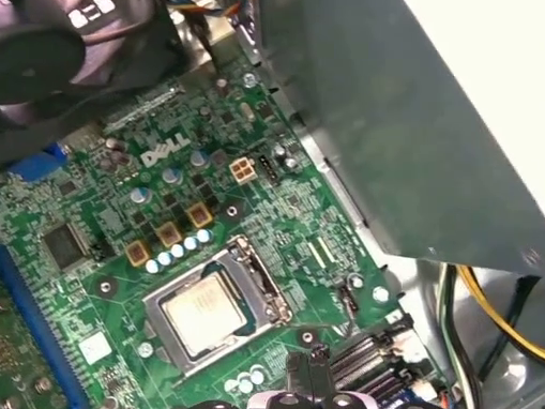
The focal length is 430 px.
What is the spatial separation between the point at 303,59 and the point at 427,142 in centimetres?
7.9

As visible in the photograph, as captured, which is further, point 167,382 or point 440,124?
point 167,382

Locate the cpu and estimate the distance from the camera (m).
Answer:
(209,309), 0.211 m

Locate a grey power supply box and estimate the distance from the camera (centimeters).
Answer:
[443, 100], 9.1 centimeters

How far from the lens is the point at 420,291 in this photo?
22.6cm

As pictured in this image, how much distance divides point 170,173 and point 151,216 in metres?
0.025

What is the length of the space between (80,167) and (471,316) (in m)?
0.223

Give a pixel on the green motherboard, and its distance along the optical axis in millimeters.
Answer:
(102,208), 221 millimeters

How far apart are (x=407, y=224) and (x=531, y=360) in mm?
130

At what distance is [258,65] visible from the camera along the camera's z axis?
24.1 centimetres

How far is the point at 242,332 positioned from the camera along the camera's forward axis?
0.690ft

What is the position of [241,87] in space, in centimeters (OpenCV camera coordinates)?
(-1.6, -6.3, 22.7)

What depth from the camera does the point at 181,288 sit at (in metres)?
0.212

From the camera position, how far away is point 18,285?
8.34 inches

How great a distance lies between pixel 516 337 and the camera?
17.8cm

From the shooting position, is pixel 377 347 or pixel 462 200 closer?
pixel 462 200

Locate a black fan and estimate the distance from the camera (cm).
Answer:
[15,58], 12.0 cm

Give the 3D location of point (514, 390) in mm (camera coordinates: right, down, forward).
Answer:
(129, 99, 222)

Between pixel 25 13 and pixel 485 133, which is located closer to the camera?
pixel 485 133

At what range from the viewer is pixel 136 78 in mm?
169

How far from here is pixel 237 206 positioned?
8.72 inches
